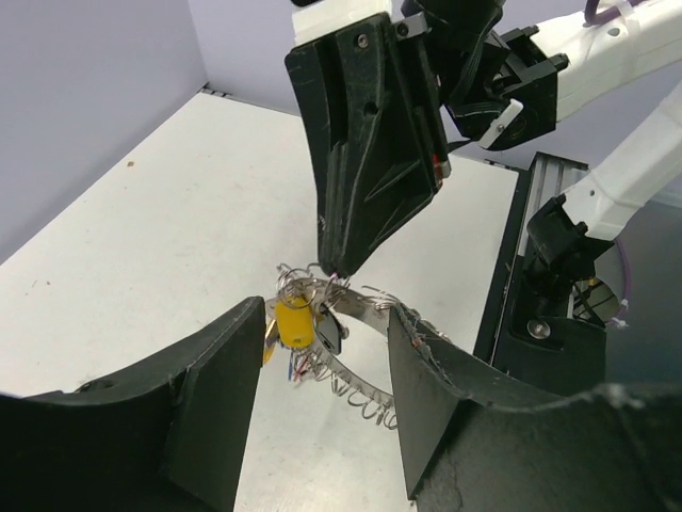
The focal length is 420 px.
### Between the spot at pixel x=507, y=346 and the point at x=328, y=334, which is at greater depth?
spot at pixel x=507, y=346

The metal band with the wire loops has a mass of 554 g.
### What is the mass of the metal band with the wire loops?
The metal band with the wire loops has a mass of 554 g.

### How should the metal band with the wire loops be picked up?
Grip it gently by a flat part of the band, so the thin wire loops don't get bent or snagged.

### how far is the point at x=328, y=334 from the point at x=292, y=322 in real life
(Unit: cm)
2

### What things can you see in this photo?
I can see black gripper fingers, a black and white robot arm, a metal band with wire loops and a yellow piece on it, and a white tabletop.

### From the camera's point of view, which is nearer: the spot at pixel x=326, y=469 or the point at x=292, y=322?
point at x=292, y=322

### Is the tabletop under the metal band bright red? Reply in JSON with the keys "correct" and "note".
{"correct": false, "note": "The tabletop is white, not bright red."}

